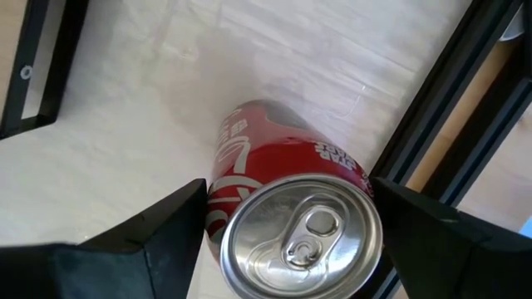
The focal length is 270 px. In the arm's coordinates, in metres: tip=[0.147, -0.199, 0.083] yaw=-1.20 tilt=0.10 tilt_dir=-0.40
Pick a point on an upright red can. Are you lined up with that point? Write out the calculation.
Upright red can: at (287, 199)
Where the gripper would land: (291, 194)
Error right in the image ~ -0.005 m
Error up in the image ~ 0.008 m
Image right, in the arm's axes = (cos(yaw), sin(yaw)) = (cos(-1.20), sin(-1.20)) = (0.362, -0.932)
Image up, in the arm's axes = (-sin(yaw), cos(yaw)) = (0.932, 0.362)
Move = error right * image right + error up * image up = -0.005 * (0.362, -0.932) + 0.008 * (0.932, 0.362) = (0.006, 0.008) m
New position = tip + move = (0.147, -0.199) + (0.006, 0.008) = (0.153, -0.191) m
Length of the move = sqrt(0.006**2 + 0.008**2) = 0.010 m
Lined up (within 0.02 m)? 0.010 < 0.02, so yes
